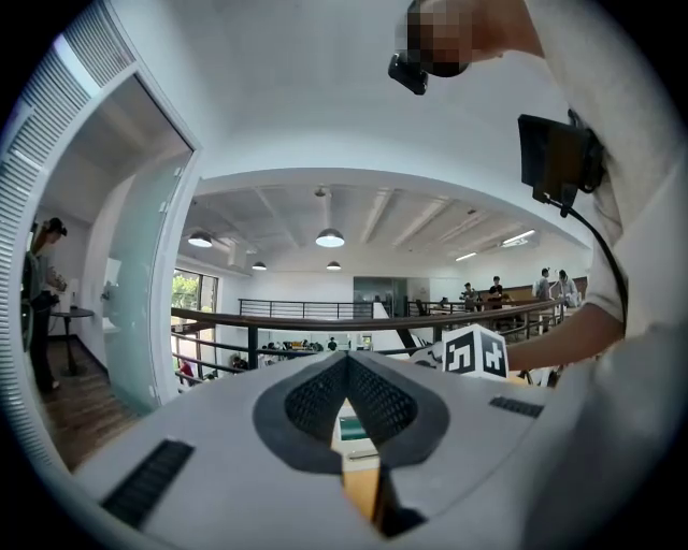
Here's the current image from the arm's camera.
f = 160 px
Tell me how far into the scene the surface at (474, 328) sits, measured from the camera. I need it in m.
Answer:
~0.2 metres
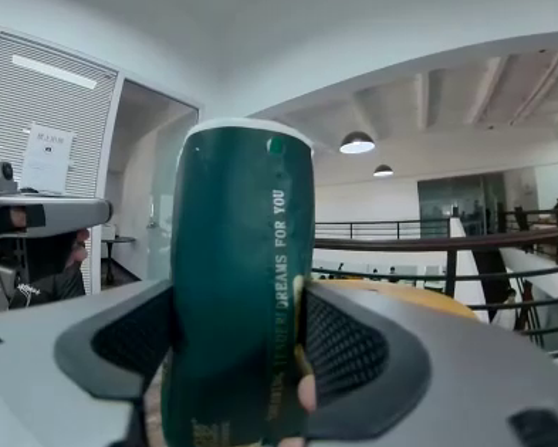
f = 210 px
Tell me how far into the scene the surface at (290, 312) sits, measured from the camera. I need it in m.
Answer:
~0.1 metres
